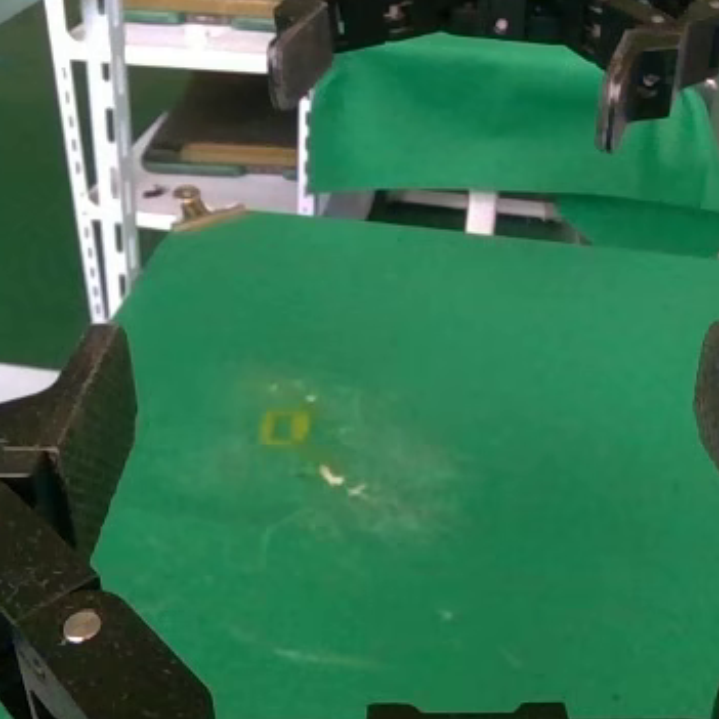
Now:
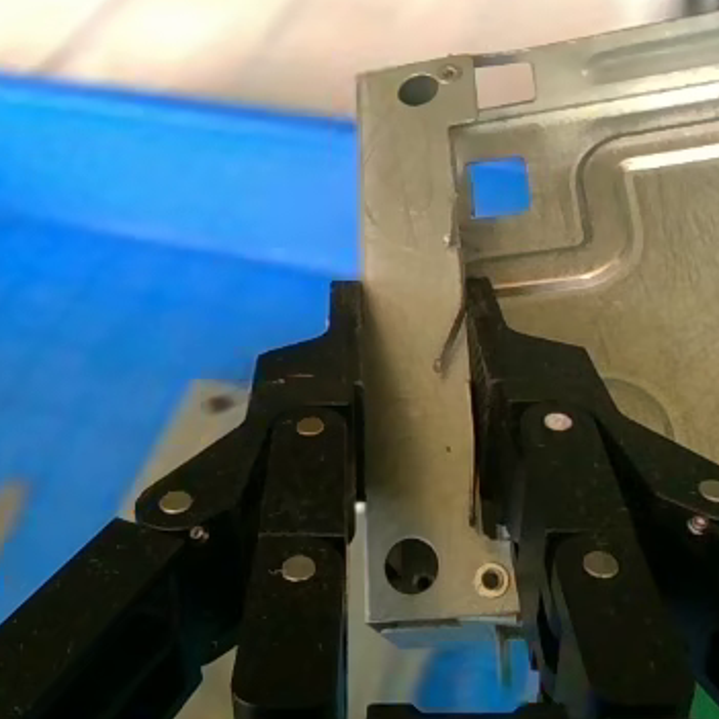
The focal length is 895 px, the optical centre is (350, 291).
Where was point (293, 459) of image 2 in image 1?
on the gripper
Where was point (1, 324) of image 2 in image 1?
out of view
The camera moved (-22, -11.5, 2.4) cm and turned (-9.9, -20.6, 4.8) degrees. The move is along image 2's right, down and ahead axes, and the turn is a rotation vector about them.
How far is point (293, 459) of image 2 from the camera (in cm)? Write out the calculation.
Match in image 1: it moves with the camera, so can't triangulate
Estimated depth ≈ 11.8 cm
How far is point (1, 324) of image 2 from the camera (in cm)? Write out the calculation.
Match in image 1: out of view, so can't triangulate
Estimated depth ≈ 37.4 cm
